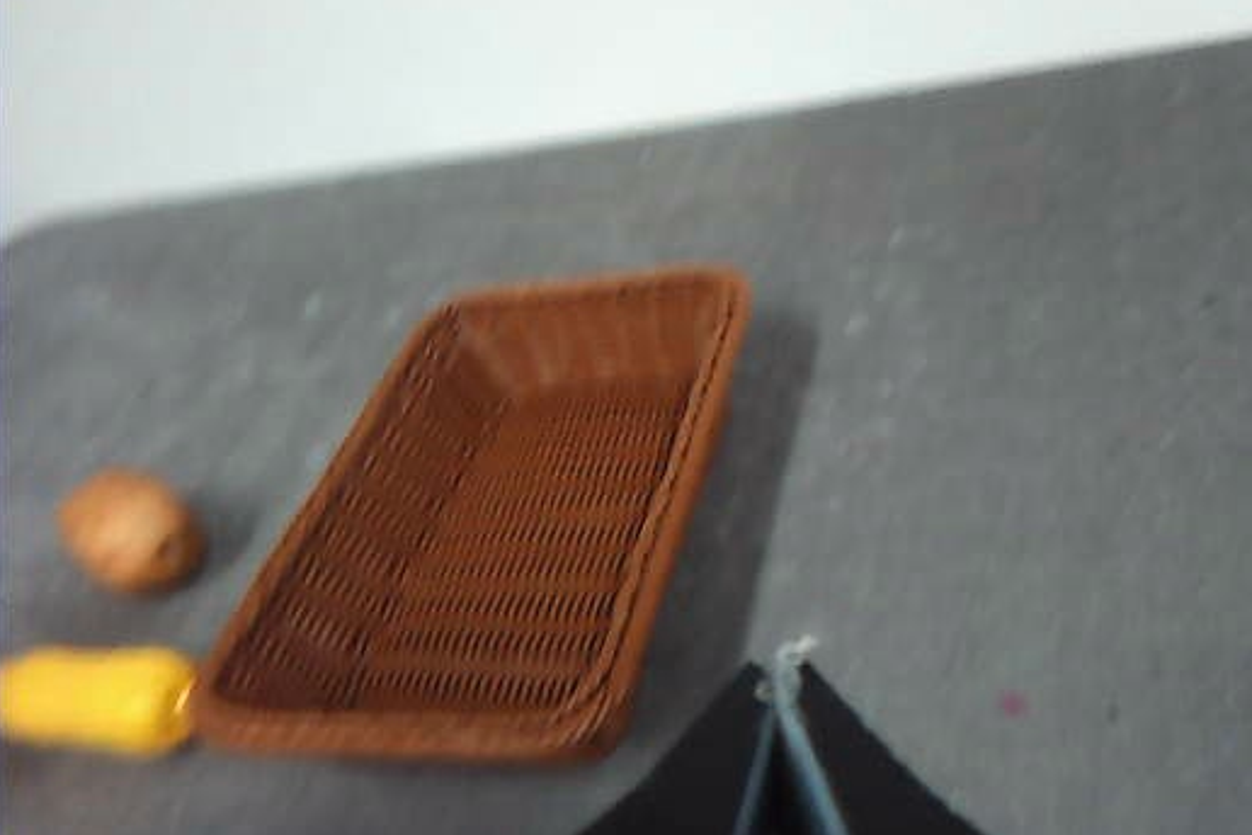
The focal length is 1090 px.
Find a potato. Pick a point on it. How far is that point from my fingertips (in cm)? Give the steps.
Where the fingertips would meet: pixel (790, 683), depth ≈ 13.4 cm
Potato: pixel (129, 530), depth ≈ 55.7 cm
Ahead = object depth - fingertip depth = 55.7 - 13.4 = 42.3 cm
Right of the fingertips ≈ -33.5 cm
Down from the fingertips ≈ 0.4 cm
Distance = sqrt(ahead^2 + right^2 + down^2) = sqrt(42.3^2 + (-33.5)^2 + 0.4^2) = 54.0 cm
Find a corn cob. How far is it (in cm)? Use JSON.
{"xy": [90, 702], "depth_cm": 49.1}
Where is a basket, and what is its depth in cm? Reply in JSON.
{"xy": [493, 525], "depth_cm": 55.4}
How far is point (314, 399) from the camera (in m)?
0.68
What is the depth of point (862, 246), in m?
0.66
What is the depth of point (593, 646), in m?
0.48
